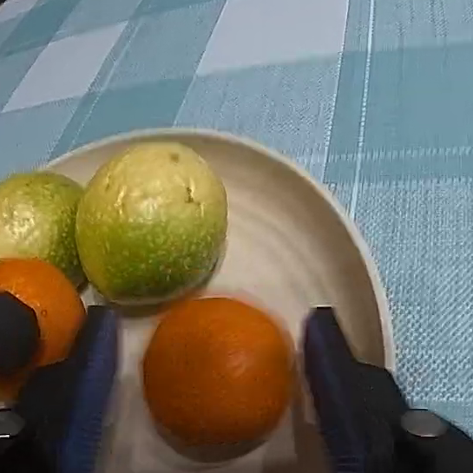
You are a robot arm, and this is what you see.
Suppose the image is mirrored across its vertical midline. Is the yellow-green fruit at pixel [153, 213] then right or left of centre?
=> Right.
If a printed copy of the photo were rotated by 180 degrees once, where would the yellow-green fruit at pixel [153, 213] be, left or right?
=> Right.
